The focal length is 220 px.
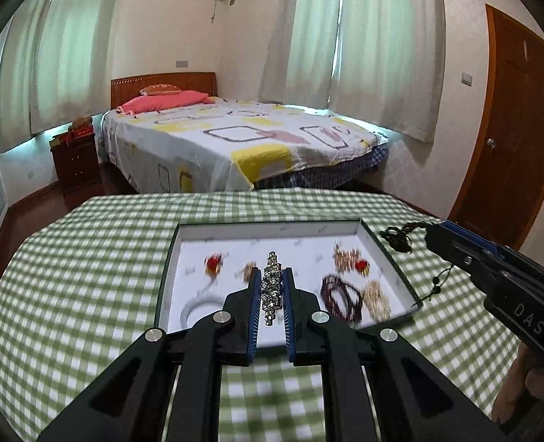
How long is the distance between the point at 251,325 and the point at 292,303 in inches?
0.79

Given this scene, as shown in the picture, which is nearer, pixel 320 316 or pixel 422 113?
pixel 320 316

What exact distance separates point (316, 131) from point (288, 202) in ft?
2.237

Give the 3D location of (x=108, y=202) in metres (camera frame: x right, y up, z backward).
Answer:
(-0.423, 0.047, -0.457)

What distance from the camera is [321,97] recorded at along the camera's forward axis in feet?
5.335

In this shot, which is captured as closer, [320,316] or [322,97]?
[320,316]

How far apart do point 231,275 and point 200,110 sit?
4.719 feet

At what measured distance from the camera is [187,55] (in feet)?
6.410

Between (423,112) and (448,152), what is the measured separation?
1.153 ft

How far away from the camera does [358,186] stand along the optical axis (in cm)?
178.5

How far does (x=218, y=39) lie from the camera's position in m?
2.080

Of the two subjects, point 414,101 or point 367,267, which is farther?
point 414,101

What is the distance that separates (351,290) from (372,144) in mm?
1323

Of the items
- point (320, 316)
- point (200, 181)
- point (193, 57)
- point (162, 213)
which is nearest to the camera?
point (320, 316)

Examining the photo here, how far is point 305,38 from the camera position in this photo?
4.626 ft

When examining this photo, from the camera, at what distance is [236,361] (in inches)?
2.53

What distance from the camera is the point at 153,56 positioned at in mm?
1657

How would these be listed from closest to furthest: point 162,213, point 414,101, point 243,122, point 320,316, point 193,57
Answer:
point 320,316, point 162,213, point 243,122, point 414,101, point 193,57

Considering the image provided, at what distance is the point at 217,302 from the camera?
0.854 ft

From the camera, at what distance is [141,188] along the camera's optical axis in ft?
3.433

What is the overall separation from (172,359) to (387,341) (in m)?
0.076

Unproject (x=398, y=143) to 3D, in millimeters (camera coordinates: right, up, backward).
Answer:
(978, 598, -1438)

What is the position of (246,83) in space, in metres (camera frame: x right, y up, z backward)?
(-0.288, 1.547, -2.141)
